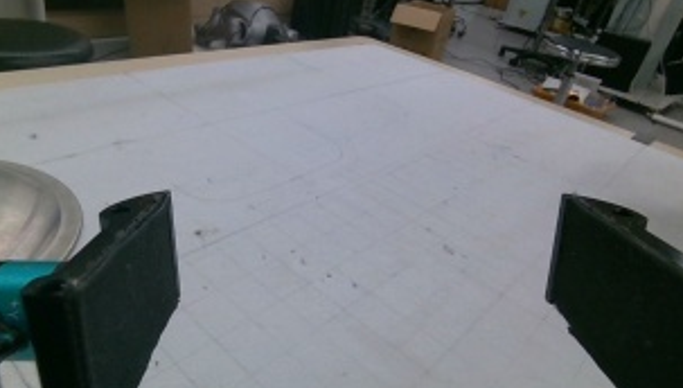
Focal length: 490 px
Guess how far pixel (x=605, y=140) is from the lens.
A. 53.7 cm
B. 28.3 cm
A
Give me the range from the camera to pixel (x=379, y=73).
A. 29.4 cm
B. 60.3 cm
B
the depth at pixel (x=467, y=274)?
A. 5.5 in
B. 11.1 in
B
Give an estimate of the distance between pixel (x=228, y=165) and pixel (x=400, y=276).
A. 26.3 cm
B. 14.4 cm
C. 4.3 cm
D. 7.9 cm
B
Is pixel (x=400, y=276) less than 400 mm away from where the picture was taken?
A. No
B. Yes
B
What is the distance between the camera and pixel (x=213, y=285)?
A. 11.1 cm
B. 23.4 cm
B
